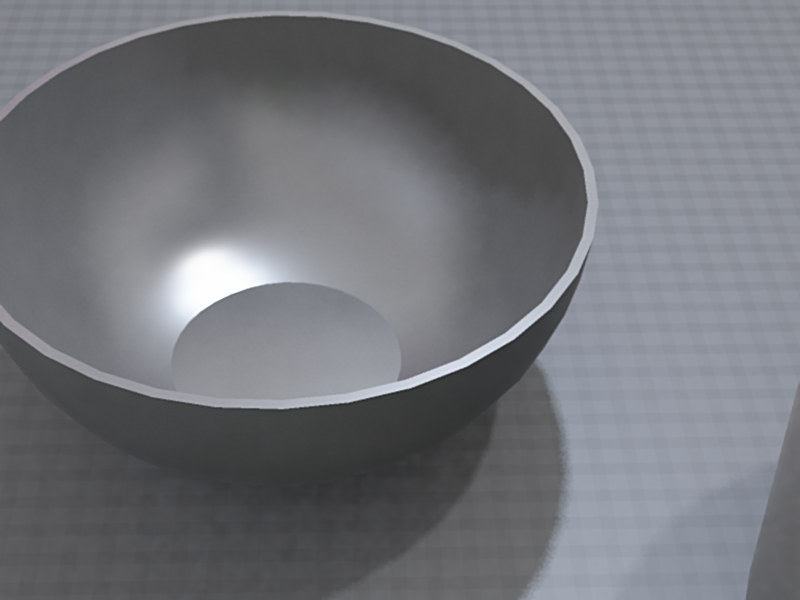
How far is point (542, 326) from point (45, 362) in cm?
13.0

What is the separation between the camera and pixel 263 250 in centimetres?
50.4

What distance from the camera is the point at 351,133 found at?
0.504 meters

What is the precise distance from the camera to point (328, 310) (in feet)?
1.601

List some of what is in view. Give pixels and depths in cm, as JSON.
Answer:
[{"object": "bowl", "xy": [285, 241], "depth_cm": 50.6}]

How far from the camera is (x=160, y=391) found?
1.165 ft

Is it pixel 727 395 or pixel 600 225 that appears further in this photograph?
pixel 600 225

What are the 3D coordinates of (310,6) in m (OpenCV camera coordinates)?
(-0.040, -0.132, 0.642)

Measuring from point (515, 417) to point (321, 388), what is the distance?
63 mm

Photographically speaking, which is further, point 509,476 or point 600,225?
point 600,225

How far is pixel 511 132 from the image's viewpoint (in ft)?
1.543

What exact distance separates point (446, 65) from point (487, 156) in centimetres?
3.4

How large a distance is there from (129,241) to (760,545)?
0.230 meters

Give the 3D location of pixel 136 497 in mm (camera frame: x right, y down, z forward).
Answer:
(-79, 59, 431)

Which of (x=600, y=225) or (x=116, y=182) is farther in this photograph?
(x=600, y=225)

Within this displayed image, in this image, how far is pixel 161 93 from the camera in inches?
19.24

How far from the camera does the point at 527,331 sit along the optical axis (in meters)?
0.377

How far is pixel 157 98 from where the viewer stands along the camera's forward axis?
0.489 m
